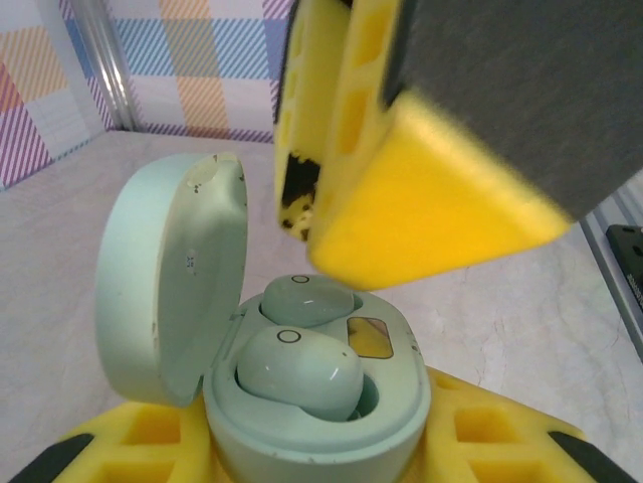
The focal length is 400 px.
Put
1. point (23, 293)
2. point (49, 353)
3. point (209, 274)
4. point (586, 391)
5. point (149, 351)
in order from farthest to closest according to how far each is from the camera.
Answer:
point (23, 293) → point (49, 353) → point (586, 391) → point (209, 274) → point (149, 351)

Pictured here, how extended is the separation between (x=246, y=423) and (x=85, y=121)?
2.518 feet

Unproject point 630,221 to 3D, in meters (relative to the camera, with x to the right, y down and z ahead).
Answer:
(0.340, -0.023, 0.421)

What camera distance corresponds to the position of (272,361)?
6.1 centimetres

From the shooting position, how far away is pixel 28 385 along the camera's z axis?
0.283m

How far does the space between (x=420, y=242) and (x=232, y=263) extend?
45mm

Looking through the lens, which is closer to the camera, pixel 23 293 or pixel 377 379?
pixel 377 379

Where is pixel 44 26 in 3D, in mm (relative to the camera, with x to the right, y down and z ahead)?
(-407, -324, 586)

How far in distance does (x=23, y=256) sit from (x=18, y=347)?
13.6cm

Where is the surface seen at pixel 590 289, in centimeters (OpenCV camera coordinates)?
(24.1, 4.1, 34.3)

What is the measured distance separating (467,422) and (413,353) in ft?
0.046

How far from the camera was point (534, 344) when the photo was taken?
11.75 inches

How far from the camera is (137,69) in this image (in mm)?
695

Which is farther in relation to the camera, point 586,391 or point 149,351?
point 586,391

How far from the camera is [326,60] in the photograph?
9.6 centimetres

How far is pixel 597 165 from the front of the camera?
5.2 cm

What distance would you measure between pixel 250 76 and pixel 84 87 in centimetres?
28.7

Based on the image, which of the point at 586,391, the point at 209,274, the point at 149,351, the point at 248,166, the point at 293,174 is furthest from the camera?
the point at 248,166

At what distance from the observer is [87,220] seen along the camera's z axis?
1.499 ft

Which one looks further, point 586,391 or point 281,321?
point 586,391

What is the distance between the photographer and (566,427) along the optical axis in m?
0.062

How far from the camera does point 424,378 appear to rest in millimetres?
67
